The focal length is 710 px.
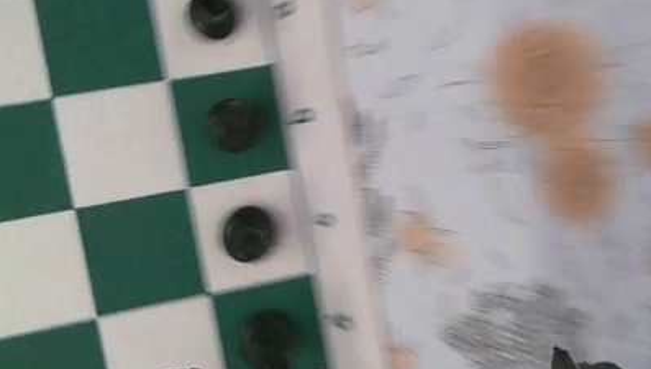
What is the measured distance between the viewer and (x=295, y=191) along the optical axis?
250 mm

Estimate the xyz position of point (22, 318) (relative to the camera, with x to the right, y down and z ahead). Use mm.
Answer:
(-98, 43, 239)

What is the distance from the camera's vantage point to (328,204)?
0.826ft

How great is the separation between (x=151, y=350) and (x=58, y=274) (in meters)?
0.04

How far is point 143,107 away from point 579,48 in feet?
0.54

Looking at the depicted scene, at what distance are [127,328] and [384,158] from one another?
4.16 inches

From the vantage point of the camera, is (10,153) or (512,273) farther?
(512,273)

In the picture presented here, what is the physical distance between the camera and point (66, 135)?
238 millimetres

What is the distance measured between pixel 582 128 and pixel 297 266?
0.12 metres

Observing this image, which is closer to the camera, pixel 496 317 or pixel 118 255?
pixel 118 255

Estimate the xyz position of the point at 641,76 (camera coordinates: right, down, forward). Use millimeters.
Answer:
(126, -43, 268)

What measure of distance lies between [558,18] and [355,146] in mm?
94

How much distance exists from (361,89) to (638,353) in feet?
0.50

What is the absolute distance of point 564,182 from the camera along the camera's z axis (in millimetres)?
265

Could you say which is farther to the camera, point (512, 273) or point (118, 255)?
point (512, 273)

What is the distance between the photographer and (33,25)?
9.25 inches

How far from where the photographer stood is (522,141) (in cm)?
26.2

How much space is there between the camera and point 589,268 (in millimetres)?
268

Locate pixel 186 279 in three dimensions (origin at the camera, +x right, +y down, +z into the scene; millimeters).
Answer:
(-47, 32, 246)

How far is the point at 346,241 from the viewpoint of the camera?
0.832ft

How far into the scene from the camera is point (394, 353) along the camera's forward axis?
0.26 meters
